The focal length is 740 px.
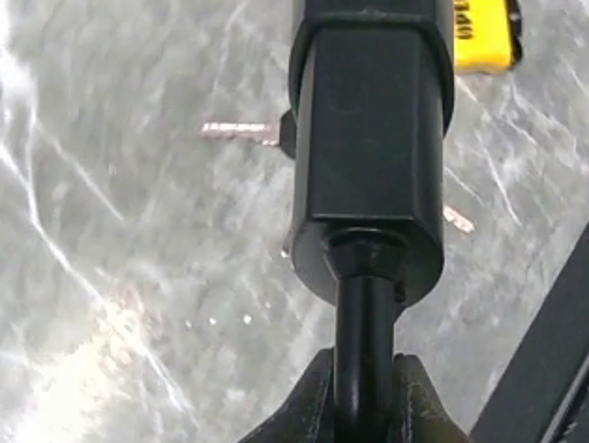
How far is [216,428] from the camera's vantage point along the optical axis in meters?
0.329

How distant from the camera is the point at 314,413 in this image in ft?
0.353

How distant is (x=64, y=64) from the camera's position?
1.157 feet

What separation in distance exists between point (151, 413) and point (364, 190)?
0.249m

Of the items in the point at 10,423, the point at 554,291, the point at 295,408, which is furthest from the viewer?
the point at 554,291

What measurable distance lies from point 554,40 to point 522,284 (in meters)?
0.129

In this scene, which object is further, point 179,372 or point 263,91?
point 263,91

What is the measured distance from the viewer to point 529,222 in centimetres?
35.5

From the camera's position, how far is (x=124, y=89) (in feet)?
1.157

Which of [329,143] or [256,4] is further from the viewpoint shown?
[256,4]

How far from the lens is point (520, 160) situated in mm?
360

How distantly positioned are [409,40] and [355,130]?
0.057 ft

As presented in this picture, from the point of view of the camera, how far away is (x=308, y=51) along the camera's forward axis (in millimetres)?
123

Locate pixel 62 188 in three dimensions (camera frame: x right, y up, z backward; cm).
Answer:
(-10.0, 1.4, -34.3)

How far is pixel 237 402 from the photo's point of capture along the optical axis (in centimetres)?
33.1

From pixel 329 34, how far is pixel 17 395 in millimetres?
263

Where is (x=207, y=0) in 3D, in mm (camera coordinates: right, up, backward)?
(-39, 102, -363)

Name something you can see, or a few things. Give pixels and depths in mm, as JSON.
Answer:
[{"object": "small yellow padlock", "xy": [483, 17], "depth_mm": 340}]
